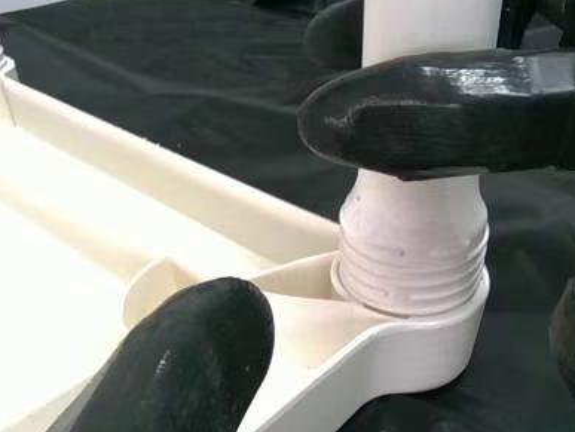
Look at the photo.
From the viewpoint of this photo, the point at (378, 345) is 208 millimeters away.
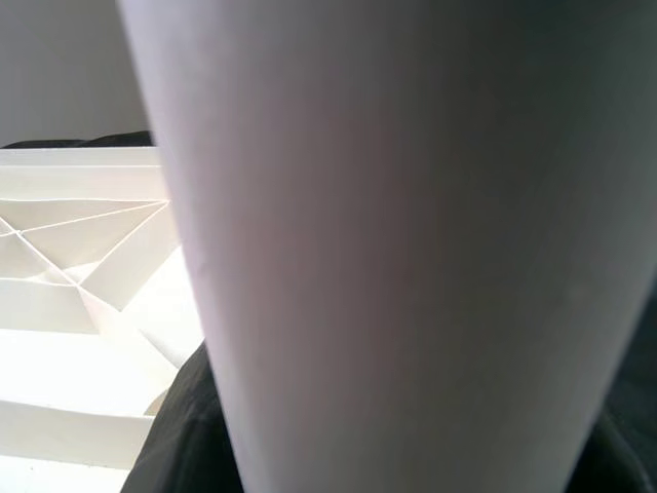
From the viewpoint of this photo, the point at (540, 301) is 51 millimeters away.
